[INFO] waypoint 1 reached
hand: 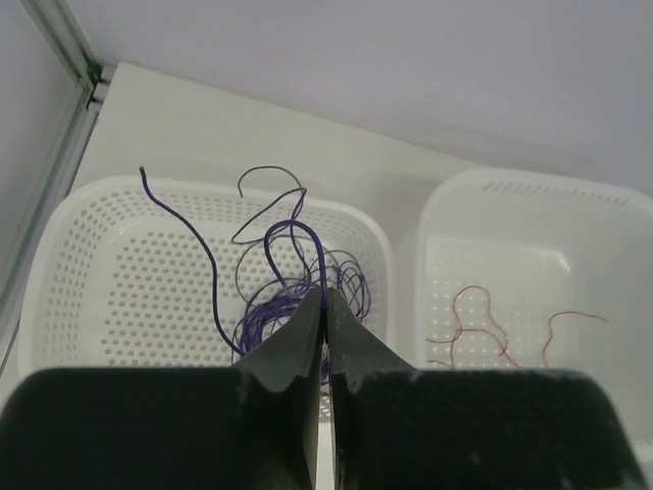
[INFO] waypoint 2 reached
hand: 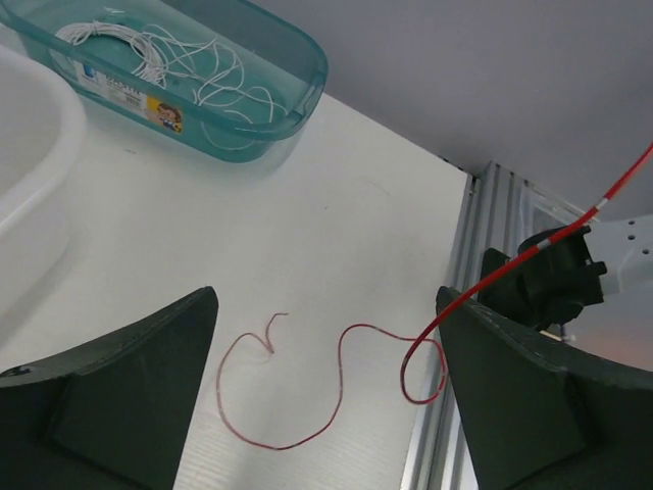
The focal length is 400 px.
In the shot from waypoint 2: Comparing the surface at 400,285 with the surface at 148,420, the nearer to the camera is the surface at 148,420.
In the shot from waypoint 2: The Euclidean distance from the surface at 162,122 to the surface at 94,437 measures 17.6 inches.
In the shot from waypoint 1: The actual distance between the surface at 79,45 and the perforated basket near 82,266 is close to 11.1 inches.
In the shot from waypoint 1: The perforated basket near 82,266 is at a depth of 17.4 inches.
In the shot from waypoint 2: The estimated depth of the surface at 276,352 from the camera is 15.6 inches.
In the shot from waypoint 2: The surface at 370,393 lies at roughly 16.0 inches from the camera.
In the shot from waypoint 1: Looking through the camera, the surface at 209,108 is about 21.1 inches away.
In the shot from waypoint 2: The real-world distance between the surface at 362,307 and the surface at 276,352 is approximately 4.6 inches.
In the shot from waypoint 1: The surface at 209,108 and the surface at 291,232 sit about 8.1 inches from each other.
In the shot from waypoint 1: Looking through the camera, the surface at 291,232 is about 19.8 inches away.
